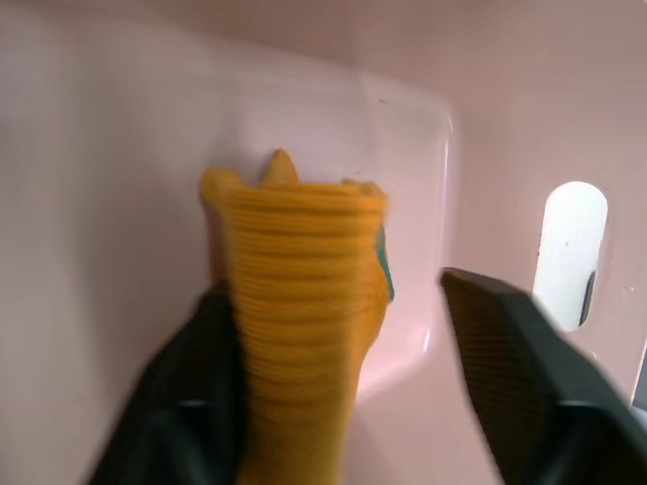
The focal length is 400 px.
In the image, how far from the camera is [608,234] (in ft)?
0.551

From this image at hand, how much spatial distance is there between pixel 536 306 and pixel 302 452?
0.166ft

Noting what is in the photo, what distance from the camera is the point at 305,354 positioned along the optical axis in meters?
0.070

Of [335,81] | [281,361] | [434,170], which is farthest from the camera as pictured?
[434,170]

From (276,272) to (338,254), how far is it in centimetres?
1.2

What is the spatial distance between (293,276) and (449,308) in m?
0.048

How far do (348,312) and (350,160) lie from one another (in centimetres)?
9.2

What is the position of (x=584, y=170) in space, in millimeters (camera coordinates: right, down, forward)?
(112, -31, 168)

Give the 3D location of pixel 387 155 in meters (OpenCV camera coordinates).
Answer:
(0.027, -0.037, 0.169)

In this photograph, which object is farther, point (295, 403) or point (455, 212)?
point (455, 212)

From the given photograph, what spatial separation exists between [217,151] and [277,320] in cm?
6.3

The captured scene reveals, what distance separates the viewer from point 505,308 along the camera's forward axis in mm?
73

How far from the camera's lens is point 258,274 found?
0.071 meters

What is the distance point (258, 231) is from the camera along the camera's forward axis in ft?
0.233

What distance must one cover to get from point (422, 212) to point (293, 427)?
0.474ft

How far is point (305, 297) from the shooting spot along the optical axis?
0.070 m

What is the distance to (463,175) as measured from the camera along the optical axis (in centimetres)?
20.1

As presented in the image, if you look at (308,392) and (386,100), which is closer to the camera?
(308,392)

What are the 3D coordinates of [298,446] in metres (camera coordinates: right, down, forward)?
(-0.005, 0.037, 0.071)

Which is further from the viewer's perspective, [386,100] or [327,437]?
[386,100]

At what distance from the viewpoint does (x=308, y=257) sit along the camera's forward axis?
70 mm

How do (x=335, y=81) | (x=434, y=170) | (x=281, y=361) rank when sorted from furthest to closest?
1. (x=434, y=170)
2. (x=335, y=81)
3. (x=281, y=361)

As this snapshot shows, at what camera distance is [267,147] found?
0.125 m
